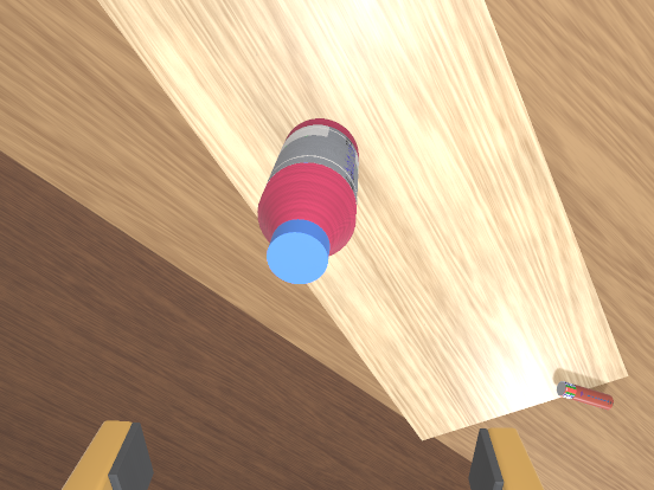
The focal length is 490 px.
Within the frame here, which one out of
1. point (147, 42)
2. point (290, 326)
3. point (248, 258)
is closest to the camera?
point (147, 42)

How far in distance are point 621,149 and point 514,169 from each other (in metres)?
0.073

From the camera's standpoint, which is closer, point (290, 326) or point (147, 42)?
point (147, 42)

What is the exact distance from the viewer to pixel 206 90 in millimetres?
341

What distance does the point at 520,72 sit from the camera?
1.056 ft

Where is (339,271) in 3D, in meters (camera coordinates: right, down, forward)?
(0.010, 0.022, 0.409)

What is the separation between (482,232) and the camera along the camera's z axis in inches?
14.99

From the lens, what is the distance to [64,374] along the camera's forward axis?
6.019 feet

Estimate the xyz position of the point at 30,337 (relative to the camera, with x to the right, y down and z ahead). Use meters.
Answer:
(-1.041, 0.327, 1.749)

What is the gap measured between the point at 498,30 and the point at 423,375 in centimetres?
30.1

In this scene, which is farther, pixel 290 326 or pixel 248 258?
pixel 290 326

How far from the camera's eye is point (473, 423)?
492 millimetres

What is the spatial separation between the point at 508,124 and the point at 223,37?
19.8 cm

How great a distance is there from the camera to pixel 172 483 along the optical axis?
7.046ft

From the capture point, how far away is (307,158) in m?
0.279

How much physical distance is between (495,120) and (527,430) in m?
0.331

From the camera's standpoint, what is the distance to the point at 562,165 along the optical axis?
0.351 metres
